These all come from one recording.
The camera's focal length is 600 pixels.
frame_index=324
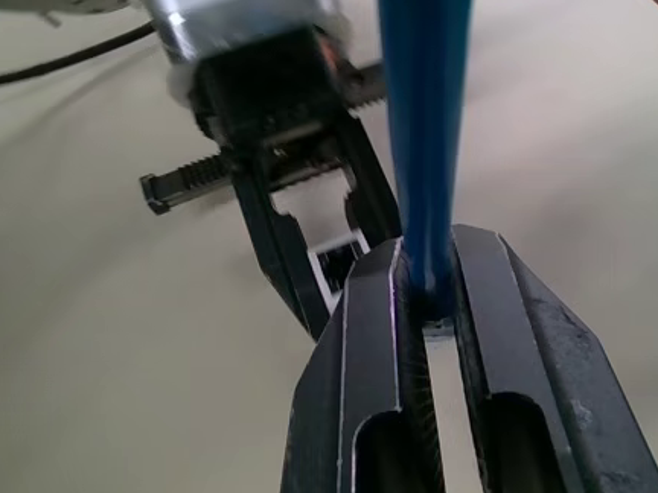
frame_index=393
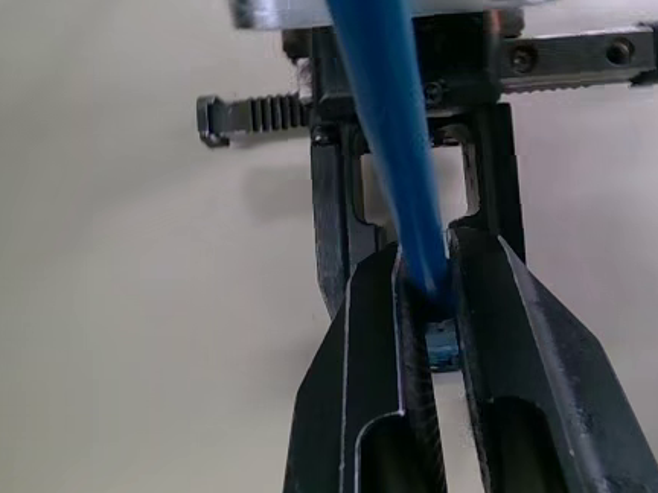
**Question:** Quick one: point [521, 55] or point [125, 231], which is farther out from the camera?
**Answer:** Point [125, 231].

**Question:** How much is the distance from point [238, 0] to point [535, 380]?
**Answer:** 6.3 cm.

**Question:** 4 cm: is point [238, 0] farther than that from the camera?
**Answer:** Yes.

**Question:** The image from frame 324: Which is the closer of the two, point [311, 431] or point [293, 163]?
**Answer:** Point [311, 431].

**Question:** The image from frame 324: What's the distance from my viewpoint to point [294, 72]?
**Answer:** 14.9 cm.

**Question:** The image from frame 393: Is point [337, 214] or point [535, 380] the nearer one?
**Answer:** Point [535, 380].

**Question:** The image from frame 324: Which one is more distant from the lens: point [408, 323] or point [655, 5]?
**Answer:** Point [655, 5].

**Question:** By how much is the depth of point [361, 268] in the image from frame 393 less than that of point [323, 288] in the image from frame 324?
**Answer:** 8.8 cm.

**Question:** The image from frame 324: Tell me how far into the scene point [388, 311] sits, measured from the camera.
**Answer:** 7.6 cm.

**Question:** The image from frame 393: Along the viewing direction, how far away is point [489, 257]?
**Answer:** 8.2 cm.

